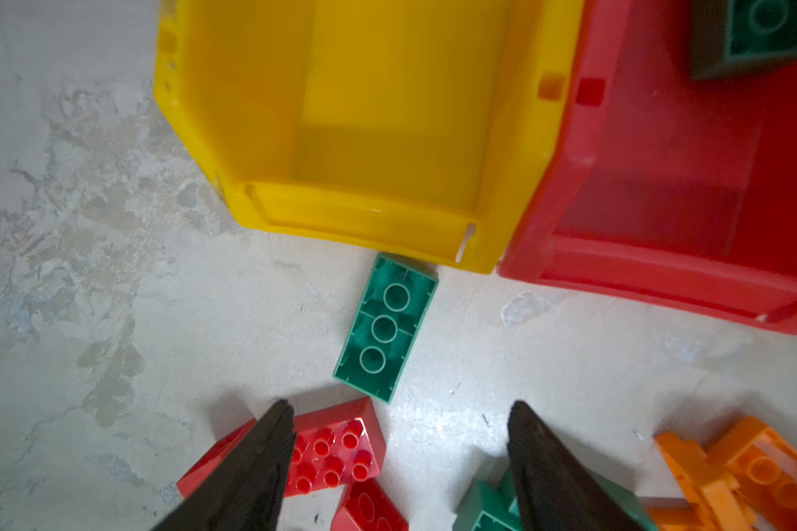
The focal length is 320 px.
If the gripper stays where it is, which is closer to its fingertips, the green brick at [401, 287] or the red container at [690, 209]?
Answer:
The green brick
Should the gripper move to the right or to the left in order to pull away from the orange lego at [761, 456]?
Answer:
Left
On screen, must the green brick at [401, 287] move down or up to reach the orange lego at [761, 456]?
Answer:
Down
